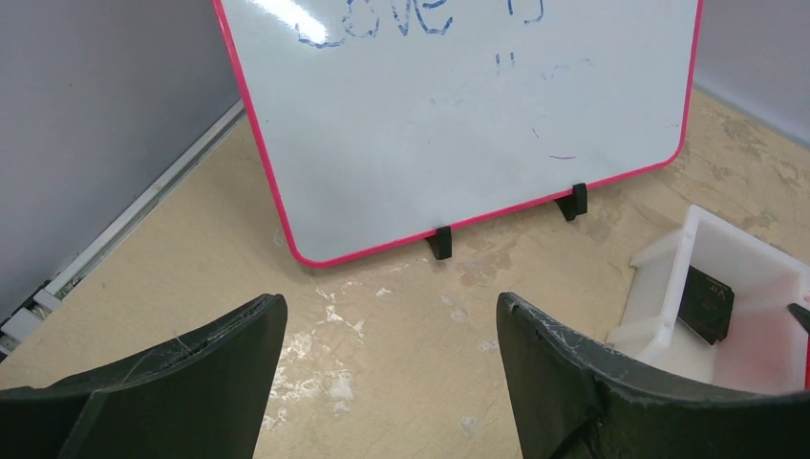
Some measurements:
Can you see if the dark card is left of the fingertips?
no

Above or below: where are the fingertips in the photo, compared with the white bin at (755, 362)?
The fingertips appear above the white bin at (755, 362) in the photo.

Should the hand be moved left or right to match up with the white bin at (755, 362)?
The white bin is positioned to the gripper's right.

